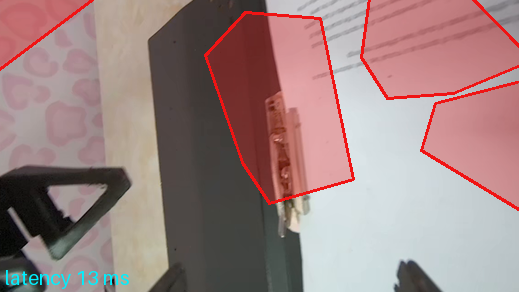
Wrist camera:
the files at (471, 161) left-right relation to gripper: right
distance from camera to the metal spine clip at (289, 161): 8.9 inches
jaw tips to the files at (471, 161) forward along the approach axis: 2.0 inches
